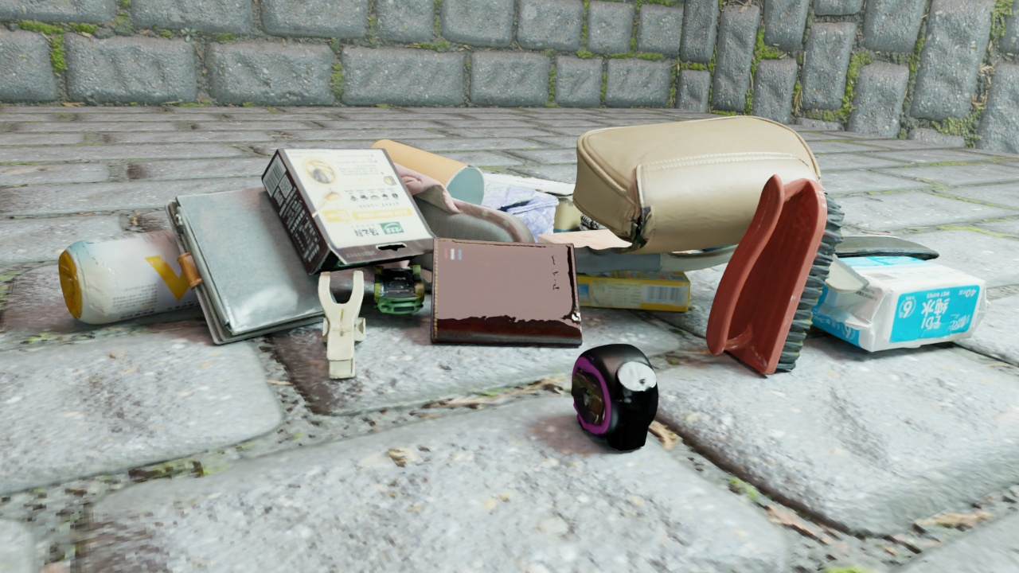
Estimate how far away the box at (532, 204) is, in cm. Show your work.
Edges: (483, 180), (571, 194)
True span ≈ 12.1 cm
Span in the image = √((571 - 483)² + (194 - 180)²) = 89 px
Focal length ≈ 730 px
Depth = focal length · true span / span in the image = 730 · 12.1 / 89 = 99.2 cm
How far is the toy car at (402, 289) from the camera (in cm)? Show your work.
Edges: (373, 289), (425, 289)
True span ≈ 4.5 cm
Span in the image = 425 - 373 = 52 px
Depth = focal length · true span / span in the image = 730 · 4.5 / 52 = 63.2 cm
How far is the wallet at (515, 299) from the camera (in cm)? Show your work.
Edges: (431, 295), (577, 295)
True span ≈ 12.0 cm
Span in the image = 577 - 431 = 146 px
Depth = focal length · true span / span in the image = 730 · 12.0 / 146 = 60.0 cm
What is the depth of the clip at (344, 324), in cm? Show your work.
Edges: (329, 272), (331, 378)
True span ≈ 7.9 cm
Span in the image = √((331 - 329)² + (378 - 272)²) = 106 px
Depth = focal length · true span / span in the image = 730 · 7.9 / 106 = 54.4 cm
